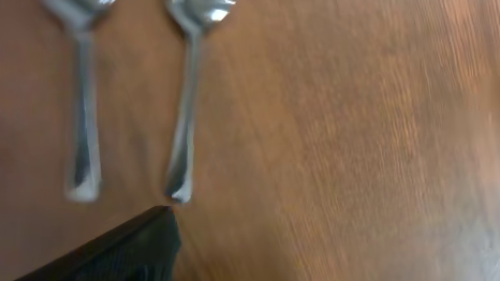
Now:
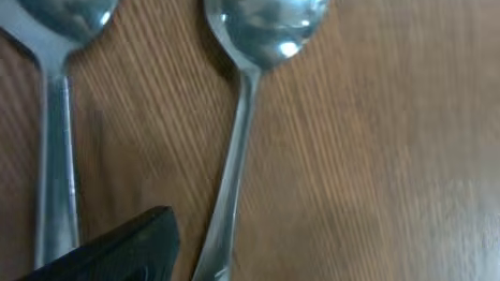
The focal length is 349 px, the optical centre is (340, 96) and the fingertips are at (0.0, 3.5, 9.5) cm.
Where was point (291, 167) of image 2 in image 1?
[228, 98]
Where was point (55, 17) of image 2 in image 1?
out of view
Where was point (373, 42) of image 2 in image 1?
[275, 14]
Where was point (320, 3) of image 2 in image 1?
out of view
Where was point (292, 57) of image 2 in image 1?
[221, 22]
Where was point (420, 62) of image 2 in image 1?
[305, 27]
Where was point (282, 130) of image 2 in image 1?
[220, 72]
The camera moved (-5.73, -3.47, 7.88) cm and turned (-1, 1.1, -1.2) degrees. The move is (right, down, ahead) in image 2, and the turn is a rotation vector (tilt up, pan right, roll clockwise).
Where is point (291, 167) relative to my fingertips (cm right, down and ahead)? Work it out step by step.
In image 1: (228, 98)
Lens distortion: small
Corrected for the turn = (228, 98) rotated by (1, -1.1, 1.2) degrees = (221, 89)
Disparity in y = 89 - 167 = -78 px
Pixels from centre = 89 - 96 = -7 px
Depth = (focal length · move down - pixels from centre · move ahead) / disparity = (349 · (-3.47) - (-7) · 7.88) / (-78) = (-1211.03 - (-55.16)) / (-78) = -1155.87 / (-78) = 14.8 cm
Right of the camera = (x - centre x) · depth / focal length = (291 - 340) · 14.8 / 349 = -2.1 cm
Down from the camera = (y - centre y) · depth / focal length = (167 - 96) · 14.8 / 349 = 3.0 cm
From the fingertips = (right, down, depth) - fingertips = (-2.1, 3.0, 14.8) - (0.0, 3.5, 9.5) = (-2.1, -0.5, 5.3) cm
Would the fingertips close on that exact spot? no
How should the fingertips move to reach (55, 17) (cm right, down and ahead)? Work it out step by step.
In image 1: out of view, so can't triangulate
Depth ≈ 11.4 cm
Right of the camera = (x - centre x) · depth / focal length = (55 - 340) · 11.4 / 349 = -9.3 cm
Down from the camera = (y - centre y) · depth / focal length = (17 - 96) · 11.4 / 349 = -2.6 cm
From the fingertips = (right, down, depth) - fingertips = (-9.3, -2.6, 11.4) - (0.0, 3.5, 9.5) = (-9.3, -6.1, 1.9) cm
Would the fingertips close on that exact spot? no
